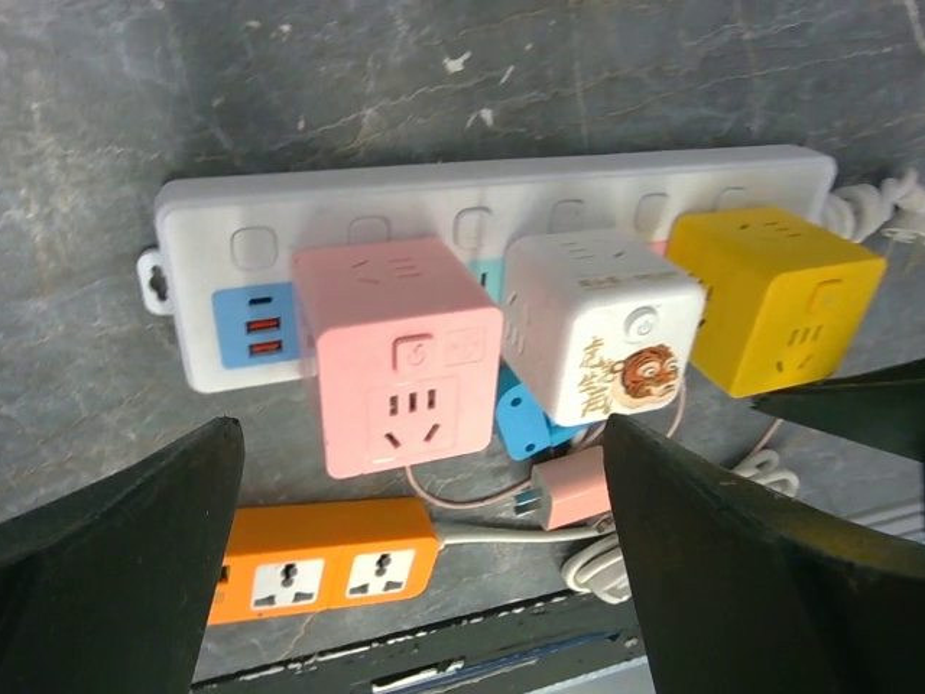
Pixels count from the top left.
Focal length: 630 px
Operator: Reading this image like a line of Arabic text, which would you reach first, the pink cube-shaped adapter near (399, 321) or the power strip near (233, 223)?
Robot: The pink cube-shaped adapter.
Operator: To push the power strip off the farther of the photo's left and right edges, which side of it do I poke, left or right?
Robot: Left.
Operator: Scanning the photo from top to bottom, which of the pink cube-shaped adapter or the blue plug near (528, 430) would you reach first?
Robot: The pink cube-shaped adapter.
